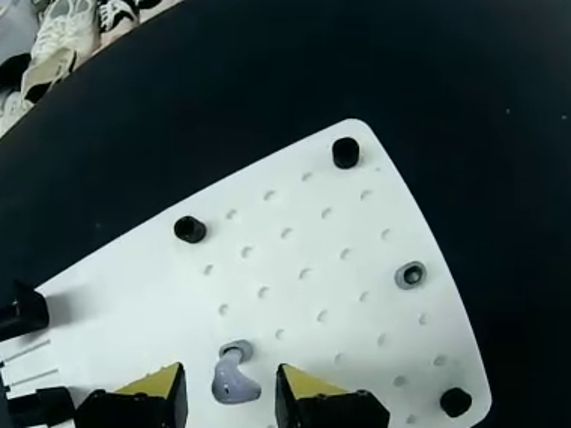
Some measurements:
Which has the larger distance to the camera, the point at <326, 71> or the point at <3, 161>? point at <3, 161>
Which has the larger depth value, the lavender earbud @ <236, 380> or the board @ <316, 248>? board
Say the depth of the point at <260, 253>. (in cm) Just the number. 14.2
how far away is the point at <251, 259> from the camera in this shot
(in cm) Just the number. 14.2
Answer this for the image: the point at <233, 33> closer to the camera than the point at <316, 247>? No.
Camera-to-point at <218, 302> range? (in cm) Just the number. 13.9
